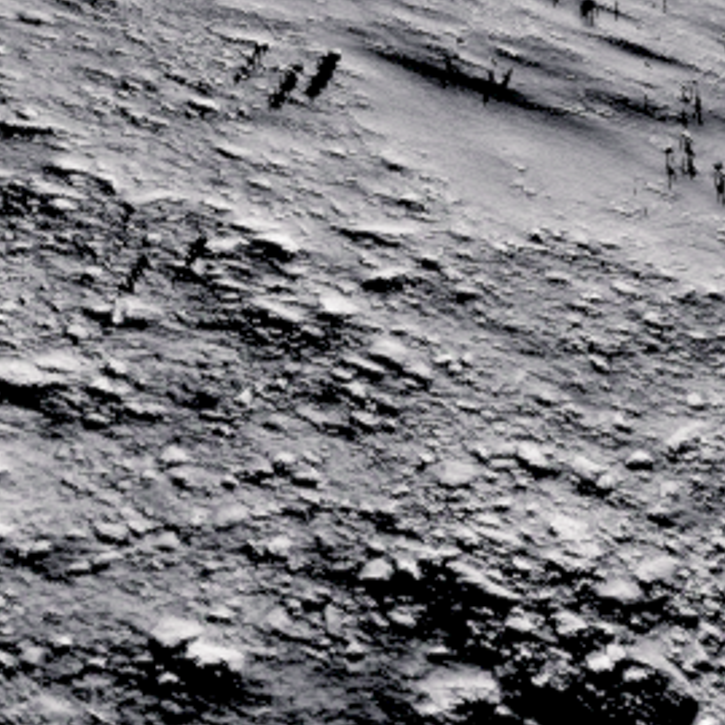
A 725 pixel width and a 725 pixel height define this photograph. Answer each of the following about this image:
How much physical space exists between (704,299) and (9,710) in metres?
1.95

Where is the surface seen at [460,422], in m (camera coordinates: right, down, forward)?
(0.20, 0.11, 1.69)

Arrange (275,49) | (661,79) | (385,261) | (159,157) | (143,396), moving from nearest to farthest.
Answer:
1. (143,396)
2. (385,261)
3. (159,157)
4. (275,49)
5. (661,79)

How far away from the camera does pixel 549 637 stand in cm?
132

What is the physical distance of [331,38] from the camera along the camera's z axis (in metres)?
3.80

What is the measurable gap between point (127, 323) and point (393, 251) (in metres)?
0.73

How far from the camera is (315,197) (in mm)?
2385

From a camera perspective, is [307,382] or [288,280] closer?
[307,382]

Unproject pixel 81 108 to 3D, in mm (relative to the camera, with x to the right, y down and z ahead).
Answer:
(-762, -728, 2557)

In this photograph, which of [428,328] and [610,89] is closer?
[428,328]

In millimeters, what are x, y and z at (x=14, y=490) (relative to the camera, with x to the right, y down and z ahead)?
(-482, 175, 1371)

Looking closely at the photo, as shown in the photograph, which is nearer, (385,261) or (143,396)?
(143,396)

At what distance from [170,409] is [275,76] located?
1.97m

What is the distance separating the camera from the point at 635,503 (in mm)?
1596

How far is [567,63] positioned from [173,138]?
2.67 metres

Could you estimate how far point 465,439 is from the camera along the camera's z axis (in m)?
1.65

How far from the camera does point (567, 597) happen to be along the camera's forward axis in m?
1.39

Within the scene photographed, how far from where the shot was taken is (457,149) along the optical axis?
9.71ft

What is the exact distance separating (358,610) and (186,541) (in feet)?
0.89

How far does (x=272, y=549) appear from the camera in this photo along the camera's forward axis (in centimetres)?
136

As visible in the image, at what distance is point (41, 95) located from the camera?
258 cm

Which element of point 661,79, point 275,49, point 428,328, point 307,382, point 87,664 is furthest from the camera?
point 661,79

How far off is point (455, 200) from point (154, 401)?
51.5 inches
